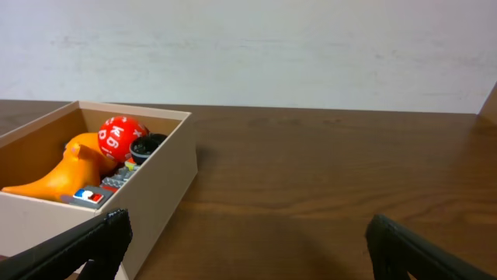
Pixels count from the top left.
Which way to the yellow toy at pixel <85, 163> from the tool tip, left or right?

left

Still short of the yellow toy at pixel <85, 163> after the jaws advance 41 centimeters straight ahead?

Nope

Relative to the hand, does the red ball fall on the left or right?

left

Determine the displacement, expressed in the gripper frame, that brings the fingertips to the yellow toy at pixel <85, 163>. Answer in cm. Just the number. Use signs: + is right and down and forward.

(-19.1, 7.8, 18.4)

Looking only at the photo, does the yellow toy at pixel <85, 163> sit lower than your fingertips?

Nope

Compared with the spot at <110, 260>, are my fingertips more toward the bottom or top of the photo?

Top

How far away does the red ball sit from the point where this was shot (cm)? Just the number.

31.9

